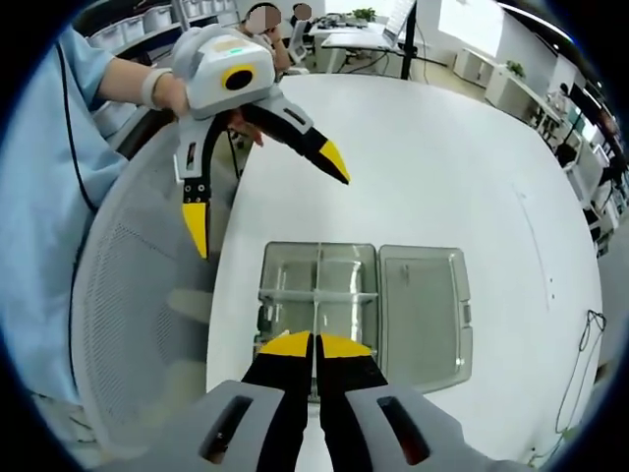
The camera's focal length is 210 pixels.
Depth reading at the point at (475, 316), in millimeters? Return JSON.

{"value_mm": 202}

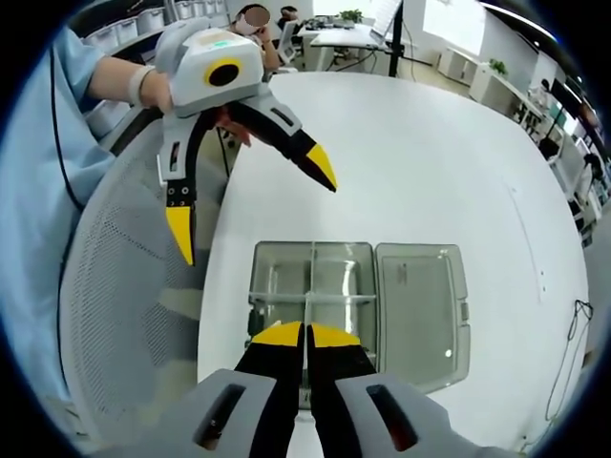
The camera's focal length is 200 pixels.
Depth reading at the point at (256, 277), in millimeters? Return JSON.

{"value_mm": 184}

